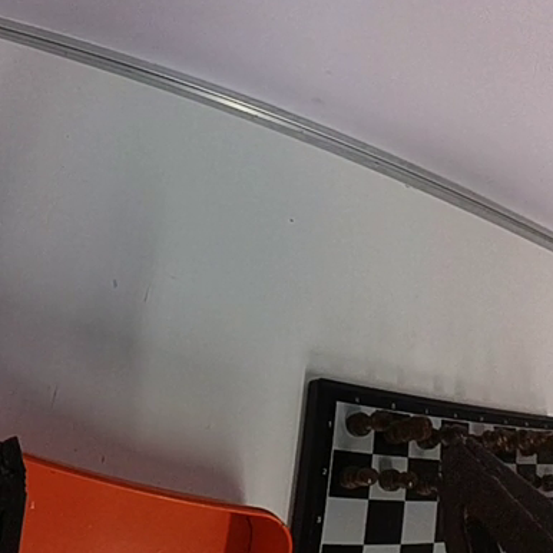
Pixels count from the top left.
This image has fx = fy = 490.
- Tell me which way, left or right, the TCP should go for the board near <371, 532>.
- Right.
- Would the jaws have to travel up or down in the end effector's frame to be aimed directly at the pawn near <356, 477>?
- Down.
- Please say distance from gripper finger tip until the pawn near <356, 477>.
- 21.9 cm.
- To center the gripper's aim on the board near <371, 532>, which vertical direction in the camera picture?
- Down.
